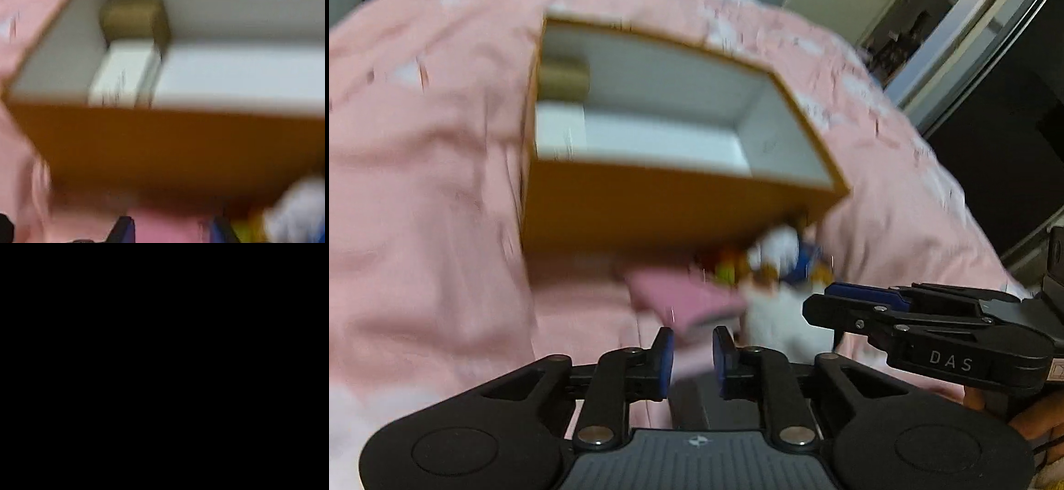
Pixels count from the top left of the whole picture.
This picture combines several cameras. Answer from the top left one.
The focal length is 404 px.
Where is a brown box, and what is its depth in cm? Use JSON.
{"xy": [133, 20], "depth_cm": 40.5}
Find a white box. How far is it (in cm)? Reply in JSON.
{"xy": [125, 74], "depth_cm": 39.8}
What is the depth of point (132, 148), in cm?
27.6
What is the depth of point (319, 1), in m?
0.37
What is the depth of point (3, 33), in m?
0.45
